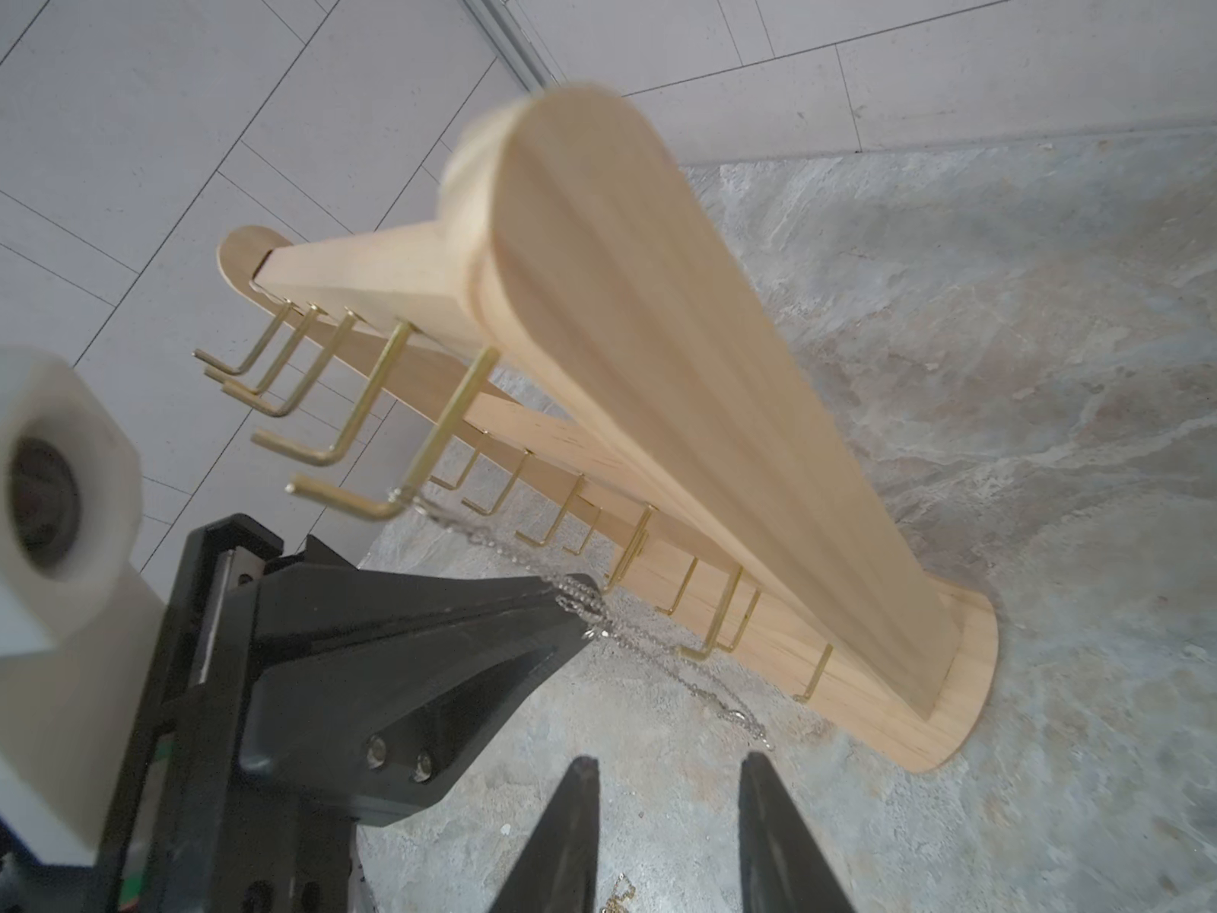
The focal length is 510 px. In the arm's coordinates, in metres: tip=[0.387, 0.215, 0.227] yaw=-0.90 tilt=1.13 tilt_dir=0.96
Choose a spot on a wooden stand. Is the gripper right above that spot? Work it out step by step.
Wooden stand: pixel (569, 271)
Where the gripper would land: (901, 823)
Error right in the picture: about 0.029 m (measured in the arm's xy plane; from this camera angle, the point appears left of the landing spot)
Error up in the picture: about 0.035 m
Picture right, in the arm's axes = (cos(yaw), sin(yaw)) = (cos(-0.90), sin(-0.90)) = (0.622, -0.783)
Picture up, in the arm's axes = (-sin(yaw), cos(yaw)) = (0.783, 0.622)
Move = error right * picture right + error up * picture up = 0.029 * (0.622, -0.783) + 0.035 * (0.783, 0.622) = (0.045, -0.001) m
Goal = tip + move = (0.387, 0.215) + (0.045, -0.001) = (0.432, 0.214) m
Distance to move = sqrt(0.045^2 + (-0.001)^2) = 0.045 m
Lined up (within 0.02 m)? 0.045 >= 0.02, so no
